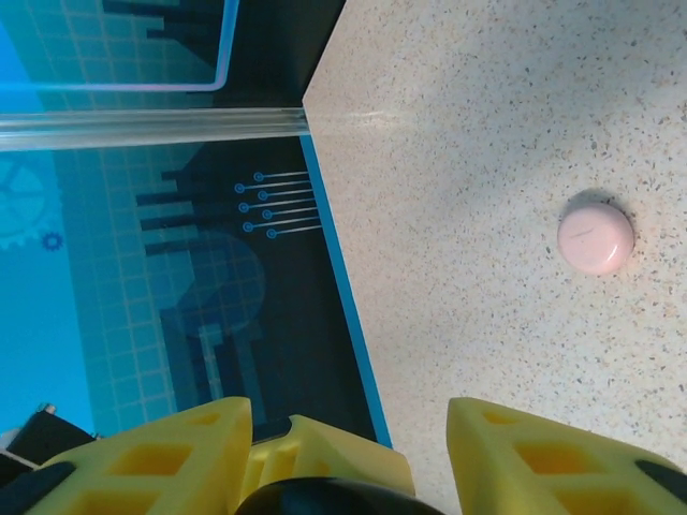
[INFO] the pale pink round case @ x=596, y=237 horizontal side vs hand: right
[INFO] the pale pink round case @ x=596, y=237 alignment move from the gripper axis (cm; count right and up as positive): [16.4, -3.5]
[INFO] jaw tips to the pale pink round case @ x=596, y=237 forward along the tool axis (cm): 18.7
